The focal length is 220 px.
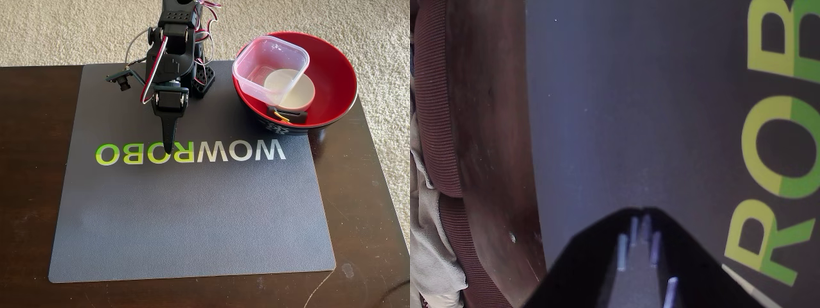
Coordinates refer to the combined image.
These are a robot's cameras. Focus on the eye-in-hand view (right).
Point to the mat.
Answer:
(621,115)

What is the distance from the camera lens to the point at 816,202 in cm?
8.6

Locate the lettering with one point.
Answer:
[781, 155]

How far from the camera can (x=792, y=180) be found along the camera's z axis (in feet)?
0.292

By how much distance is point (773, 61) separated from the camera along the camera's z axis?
85 mm

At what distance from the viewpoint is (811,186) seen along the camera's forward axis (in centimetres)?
8.6

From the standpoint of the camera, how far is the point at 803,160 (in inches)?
3.35

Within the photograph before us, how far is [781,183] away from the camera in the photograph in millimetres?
92
